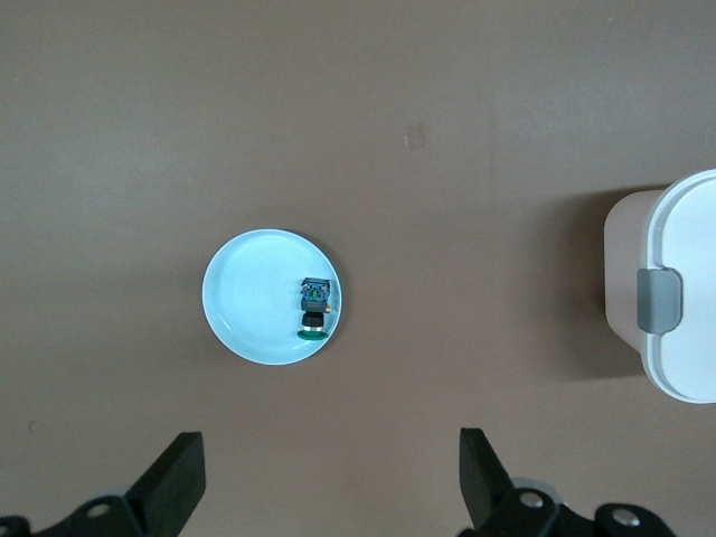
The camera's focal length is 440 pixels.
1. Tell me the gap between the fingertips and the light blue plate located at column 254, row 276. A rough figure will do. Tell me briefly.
About 0.44 m from the light blue plate located at column 254, row 276.
